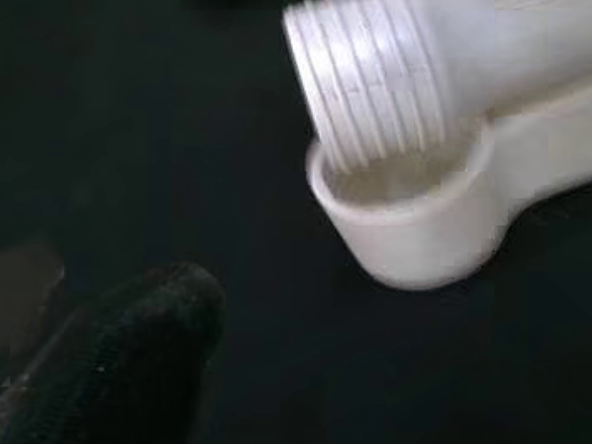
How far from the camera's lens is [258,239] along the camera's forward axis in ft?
0.80

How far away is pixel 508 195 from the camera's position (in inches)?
8.10

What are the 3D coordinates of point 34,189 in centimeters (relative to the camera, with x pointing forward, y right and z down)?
(31.1, -11.1, -1.5)

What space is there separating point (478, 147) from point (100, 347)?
0.462ft

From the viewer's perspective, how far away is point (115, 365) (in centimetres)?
7.5

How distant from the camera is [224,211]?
0.26 metres

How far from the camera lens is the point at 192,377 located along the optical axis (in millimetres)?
94

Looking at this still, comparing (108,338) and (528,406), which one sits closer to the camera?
(108,338)

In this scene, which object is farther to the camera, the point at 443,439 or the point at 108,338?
the point at 443,439

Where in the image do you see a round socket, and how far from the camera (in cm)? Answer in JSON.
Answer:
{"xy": [412, 224], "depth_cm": 19.3}

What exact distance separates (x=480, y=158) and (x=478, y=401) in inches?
2.62

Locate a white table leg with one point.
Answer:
[572, 15]

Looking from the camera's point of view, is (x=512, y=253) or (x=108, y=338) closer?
(x=108, y=338)

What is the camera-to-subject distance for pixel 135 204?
0.28 meters

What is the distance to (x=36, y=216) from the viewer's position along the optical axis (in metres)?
0.30

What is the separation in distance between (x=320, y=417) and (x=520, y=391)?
55 millimetres

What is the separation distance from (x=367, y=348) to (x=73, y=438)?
14.0cm

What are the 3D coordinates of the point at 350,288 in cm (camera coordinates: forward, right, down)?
(21.5, 1.7, 2.1)

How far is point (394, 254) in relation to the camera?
0.20 metres
